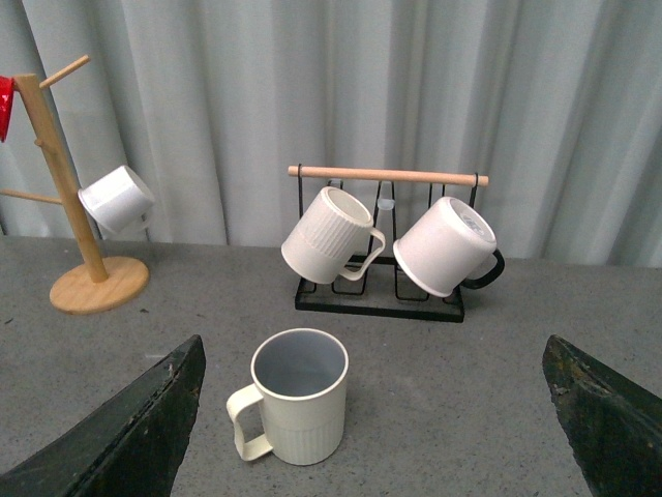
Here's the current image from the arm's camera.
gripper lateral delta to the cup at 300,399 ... 0.033 meters to the left.
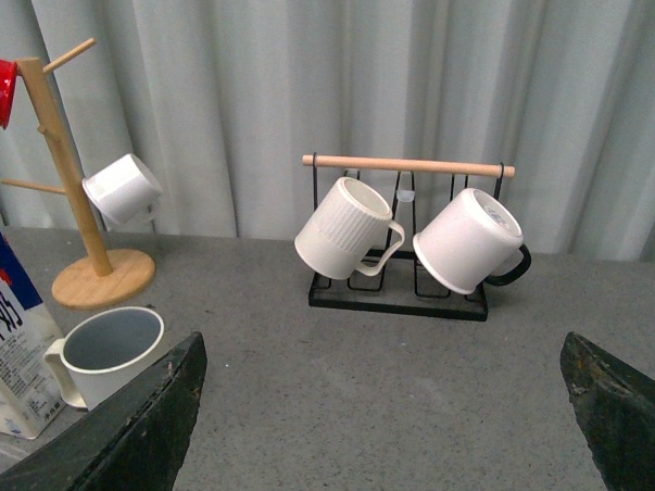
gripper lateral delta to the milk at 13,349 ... 0.290 meters to the left.
